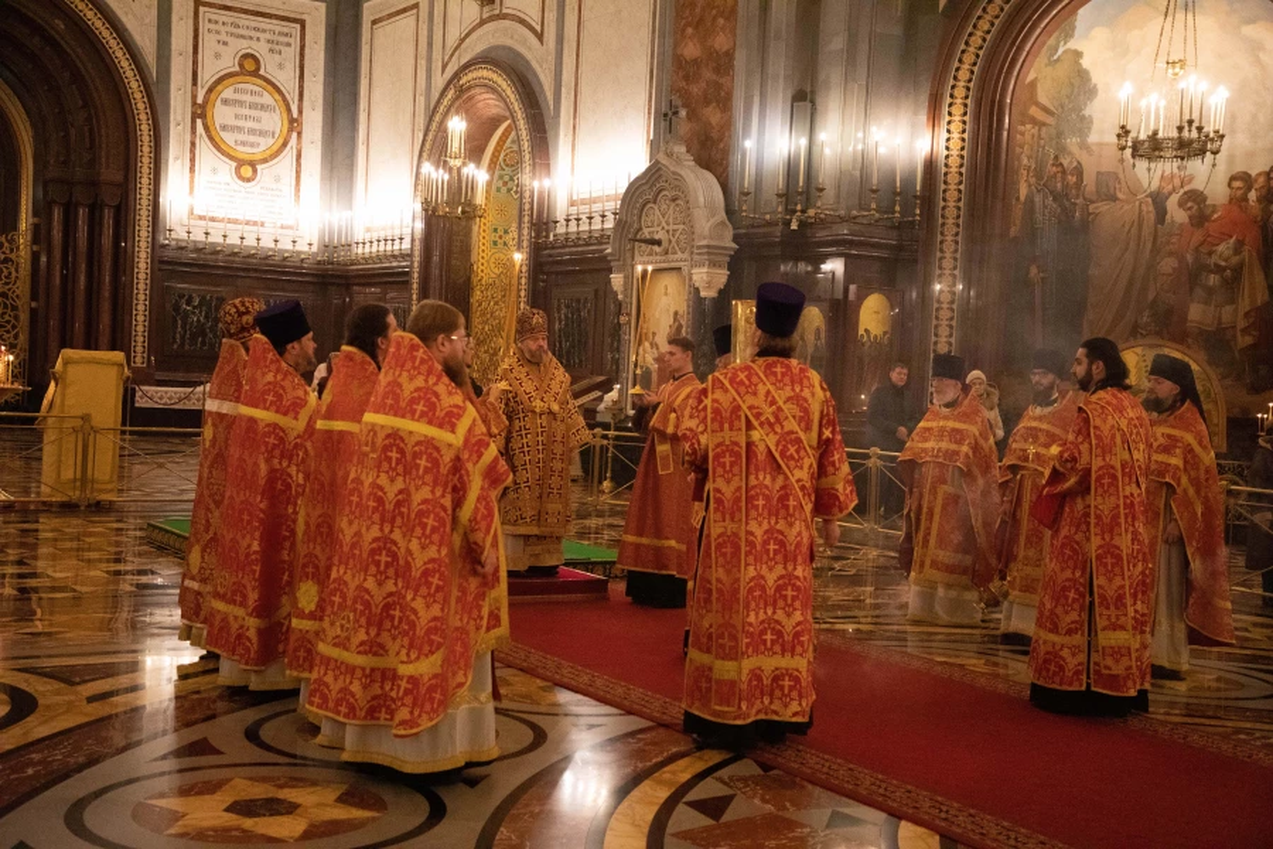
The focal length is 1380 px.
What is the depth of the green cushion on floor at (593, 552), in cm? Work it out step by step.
Endpoints: (563, 550), (616, 550)
Actual size: about 38.2 cm
Size in the image = 616 - 563 = 53 px
Depth = focal length * actual size / size in the image = 1380 * 38.2 / 53 = 994.6 cm
